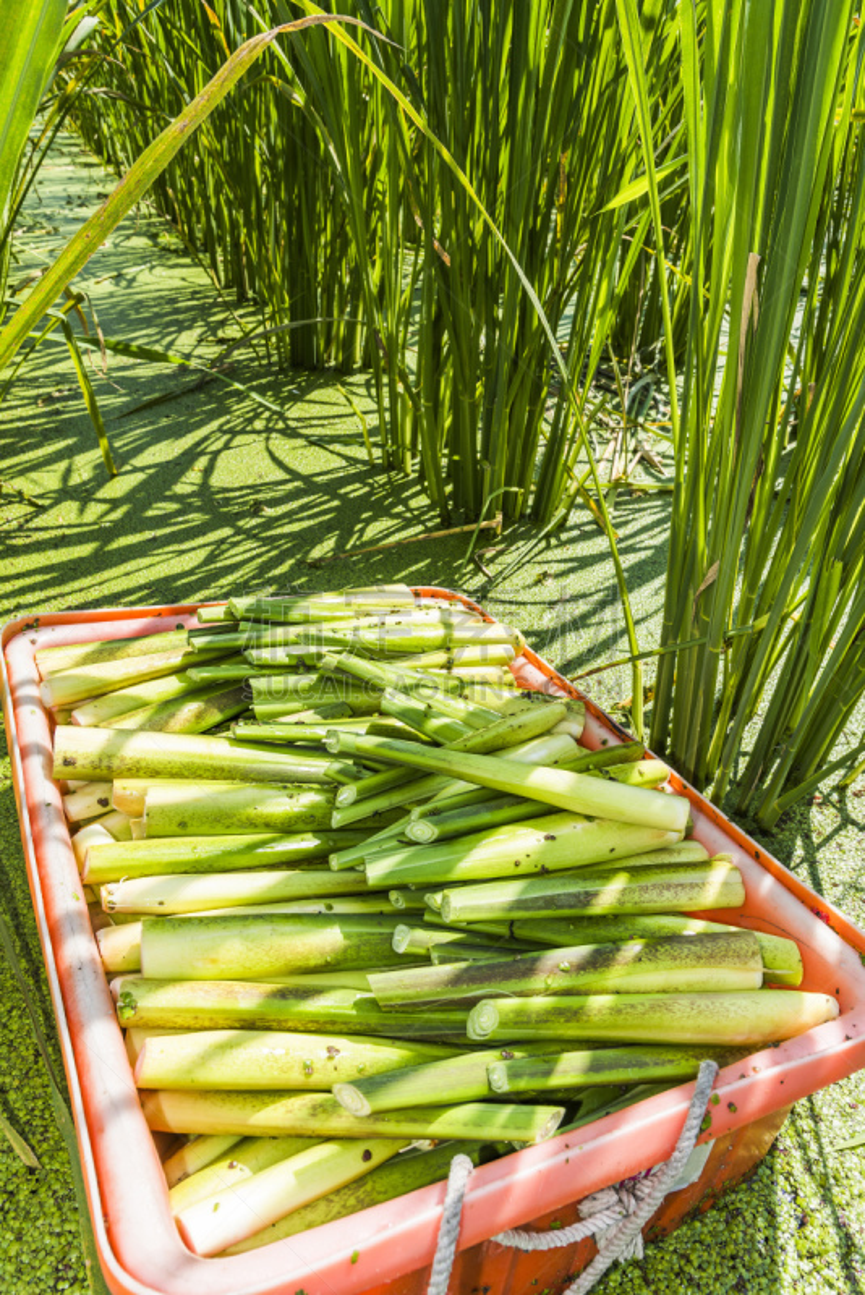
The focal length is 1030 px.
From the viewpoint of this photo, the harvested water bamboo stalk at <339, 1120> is 77 centimetres away.
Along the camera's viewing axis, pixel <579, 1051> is 83 centimetres out.
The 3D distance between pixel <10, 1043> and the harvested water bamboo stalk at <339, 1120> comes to 38 centimetres.
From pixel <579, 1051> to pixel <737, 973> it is 16 centimetres.
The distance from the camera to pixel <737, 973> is 88 centimetres.
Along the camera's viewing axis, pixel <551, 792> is 95 centimetres out.
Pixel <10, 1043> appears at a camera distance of 96 centimetres.
